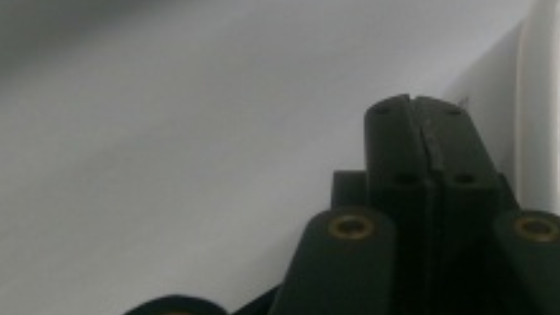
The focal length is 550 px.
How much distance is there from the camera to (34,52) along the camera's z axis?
0.431ft

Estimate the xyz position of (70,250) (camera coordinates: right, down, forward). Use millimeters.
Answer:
(-43, 19, 124)

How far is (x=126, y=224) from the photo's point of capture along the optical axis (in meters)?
0.13

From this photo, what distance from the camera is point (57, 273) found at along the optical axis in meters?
0.12

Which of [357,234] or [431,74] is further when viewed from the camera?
[431,74]

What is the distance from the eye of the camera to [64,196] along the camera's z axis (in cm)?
12.6

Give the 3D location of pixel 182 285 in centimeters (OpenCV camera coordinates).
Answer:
(-2.1, 2.8, 12.4)

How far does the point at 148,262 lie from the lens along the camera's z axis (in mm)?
125

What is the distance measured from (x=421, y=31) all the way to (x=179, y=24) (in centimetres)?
6.2

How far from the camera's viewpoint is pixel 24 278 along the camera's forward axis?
0.12 metres

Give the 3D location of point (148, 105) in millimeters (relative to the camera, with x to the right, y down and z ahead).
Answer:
(-29, -12, 132)

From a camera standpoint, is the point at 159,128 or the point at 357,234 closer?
the point at 357,234

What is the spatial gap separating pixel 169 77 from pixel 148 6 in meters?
0.02

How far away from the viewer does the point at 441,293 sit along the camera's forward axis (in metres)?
0.08

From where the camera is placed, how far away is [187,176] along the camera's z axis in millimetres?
130

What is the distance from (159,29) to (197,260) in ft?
0.18

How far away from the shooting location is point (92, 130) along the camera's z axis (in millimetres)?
129

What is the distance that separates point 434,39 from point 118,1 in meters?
0.08

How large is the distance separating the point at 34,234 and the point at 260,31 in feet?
0.22

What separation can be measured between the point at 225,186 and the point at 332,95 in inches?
1.36
